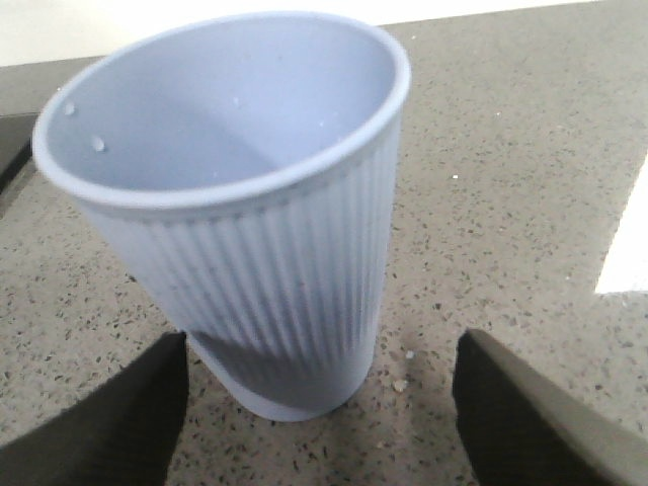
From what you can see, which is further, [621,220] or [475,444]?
[621,220]

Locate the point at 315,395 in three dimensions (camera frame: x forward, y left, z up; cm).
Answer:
(14.9, 0.4, -4.9)

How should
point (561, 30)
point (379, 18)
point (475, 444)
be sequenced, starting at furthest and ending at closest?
point (379, 18) → point (561, 30) → point (475, 444)

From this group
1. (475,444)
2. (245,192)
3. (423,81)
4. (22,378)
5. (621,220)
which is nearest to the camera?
(245,192)

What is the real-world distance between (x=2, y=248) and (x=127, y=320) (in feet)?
0.316

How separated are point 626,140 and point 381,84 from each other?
0.637ft

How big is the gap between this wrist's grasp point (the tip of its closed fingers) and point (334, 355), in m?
0.019

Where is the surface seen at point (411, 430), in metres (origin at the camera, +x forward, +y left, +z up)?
(0.157, -0.026, -0.063)

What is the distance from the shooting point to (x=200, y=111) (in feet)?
0.484

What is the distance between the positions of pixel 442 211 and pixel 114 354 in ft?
0.500

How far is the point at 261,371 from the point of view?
5.17 inches

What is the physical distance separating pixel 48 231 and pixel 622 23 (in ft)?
1.277

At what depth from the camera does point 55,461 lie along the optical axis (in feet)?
0.218

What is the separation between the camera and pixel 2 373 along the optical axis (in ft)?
0.634

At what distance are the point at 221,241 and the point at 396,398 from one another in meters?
0.102

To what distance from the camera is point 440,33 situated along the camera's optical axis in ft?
1.218

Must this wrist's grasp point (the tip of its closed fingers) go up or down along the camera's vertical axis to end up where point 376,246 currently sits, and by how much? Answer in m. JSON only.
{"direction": "up", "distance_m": 0.028}

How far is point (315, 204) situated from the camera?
9.1 centimetres

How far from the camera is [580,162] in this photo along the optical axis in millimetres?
244

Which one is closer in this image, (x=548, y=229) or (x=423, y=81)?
(x=548, y=229)

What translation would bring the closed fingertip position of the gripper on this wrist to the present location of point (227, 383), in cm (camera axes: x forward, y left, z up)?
(3.4, 3.1, -1.4)

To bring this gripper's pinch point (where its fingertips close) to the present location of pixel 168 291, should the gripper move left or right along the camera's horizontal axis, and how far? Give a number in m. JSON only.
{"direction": "left", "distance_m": 0.035}

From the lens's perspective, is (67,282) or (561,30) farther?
(561,30)

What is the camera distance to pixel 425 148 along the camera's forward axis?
0.884 ft

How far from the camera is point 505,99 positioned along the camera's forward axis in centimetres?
29.5

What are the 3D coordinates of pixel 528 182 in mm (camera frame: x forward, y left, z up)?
(238, -96, 24)

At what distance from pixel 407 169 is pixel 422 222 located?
0.137 feet
